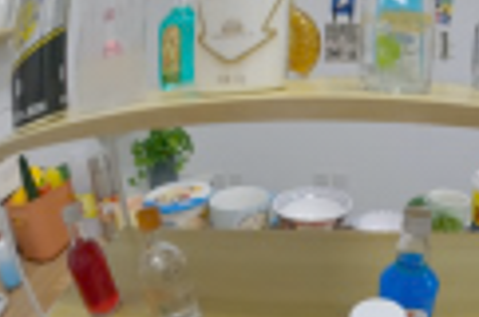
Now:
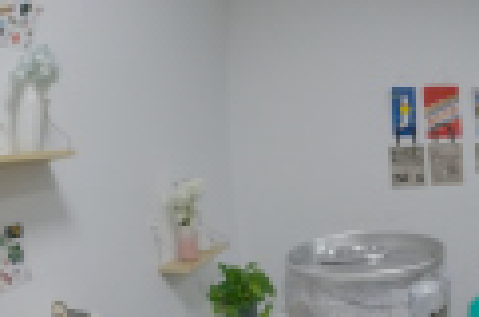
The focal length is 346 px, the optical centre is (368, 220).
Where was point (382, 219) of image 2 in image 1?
hidden
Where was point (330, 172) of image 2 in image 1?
hidden
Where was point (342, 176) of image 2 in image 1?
hidden
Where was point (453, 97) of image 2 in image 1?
out of view
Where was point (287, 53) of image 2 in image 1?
out of view
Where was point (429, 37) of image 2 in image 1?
out of view
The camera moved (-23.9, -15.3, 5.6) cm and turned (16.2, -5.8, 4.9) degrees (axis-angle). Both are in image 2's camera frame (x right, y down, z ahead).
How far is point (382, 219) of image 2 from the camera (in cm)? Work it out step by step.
Same point in image 1: hidden, so can't triangulate
Depth by eye ~ 195.8 cm
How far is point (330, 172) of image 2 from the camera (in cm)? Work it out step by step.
Same point in image 1: hidden, so can't triangulate
Depth by eye ~ 191.6 cm
